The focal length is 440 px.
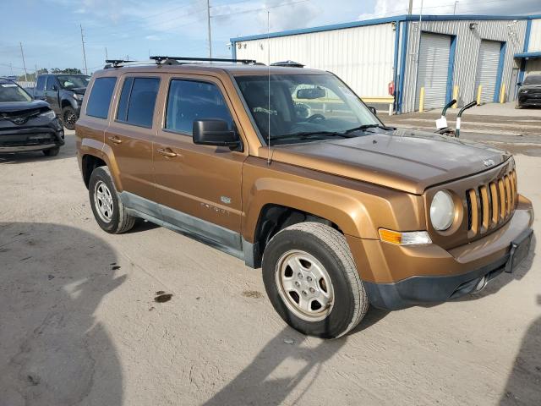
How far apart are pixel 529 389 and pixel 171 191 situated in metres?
3.11

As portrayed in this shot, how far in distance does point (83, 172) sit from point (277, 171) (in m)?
3.53

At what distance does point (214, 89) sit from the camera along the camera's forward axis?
12.1ft

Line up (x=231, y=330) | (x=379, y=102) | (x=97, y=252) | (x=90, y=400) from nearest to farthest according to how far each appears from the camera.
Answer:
(x=90, y=400)
(x=231, y=330)
(x=97, y=252)
(x=379, y=102)

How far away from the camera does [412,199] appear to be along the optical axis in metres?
2.55

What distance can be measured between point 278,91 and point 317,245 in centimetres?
158

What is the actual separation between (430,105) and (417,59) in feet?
9.50

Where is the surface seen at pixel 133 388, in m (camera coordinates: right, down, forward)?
(-0.83, 1.12, 2.67)

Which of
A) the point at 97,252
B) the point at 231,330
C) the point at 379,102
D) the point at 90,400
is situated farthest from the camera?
the point at 379,102

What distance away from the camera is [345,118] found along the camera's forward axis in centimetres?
403

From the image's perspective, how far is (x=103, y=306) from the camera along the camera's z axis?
12.0ft

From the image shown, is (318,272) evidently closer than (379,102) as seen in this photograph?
Yes

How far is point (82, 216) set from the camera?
20.1 feet

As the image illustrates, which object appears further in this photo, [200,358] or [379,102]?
[379,102]

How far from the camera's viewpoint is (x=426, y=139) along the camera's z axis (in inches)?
146

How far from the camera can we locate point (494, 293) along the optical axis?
373 centimetres

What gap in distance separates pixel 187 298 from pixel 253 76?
1.96m

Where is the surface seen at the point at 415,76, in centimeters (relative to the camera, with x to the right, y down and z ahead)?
(706, -616, 2158)

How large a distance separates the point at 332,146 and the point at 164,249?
244cm

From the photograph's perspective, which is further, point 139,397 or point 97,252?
point 97,252

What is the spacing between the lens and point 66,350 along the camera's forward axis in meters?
3.04

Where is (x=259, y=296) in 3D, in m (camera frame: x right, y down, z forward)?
(-0.09, 0.80, 3.79)

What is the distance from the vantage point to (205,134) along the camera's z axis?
10.5ft
